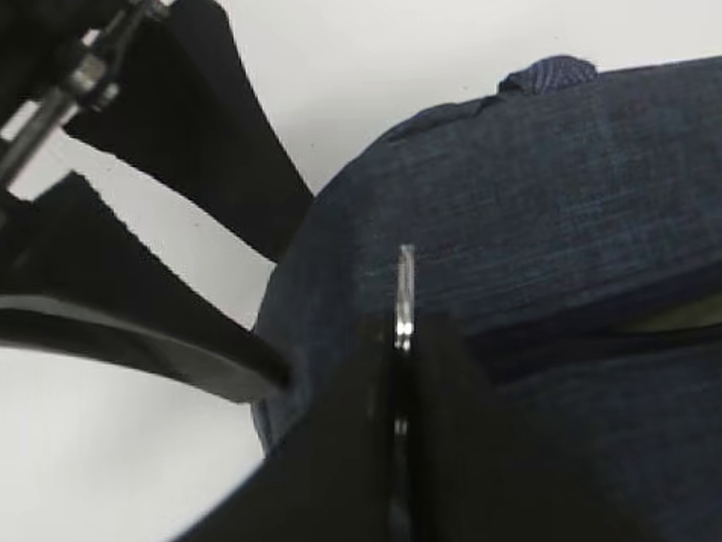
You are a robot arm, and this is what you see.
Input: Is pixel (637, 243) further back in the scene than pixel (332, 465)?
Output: Yes
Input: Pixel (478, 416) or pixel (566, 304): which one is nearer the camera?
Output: pixel (478, 416)
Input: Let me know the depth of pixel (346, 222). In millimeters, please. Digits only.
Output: 165
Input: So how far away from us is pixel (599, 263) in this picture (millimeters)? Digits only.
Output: 157
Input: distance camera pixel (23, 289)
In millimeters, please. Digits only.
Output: 152
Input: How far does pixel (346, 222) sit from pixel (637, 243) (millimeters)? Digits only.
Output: 64
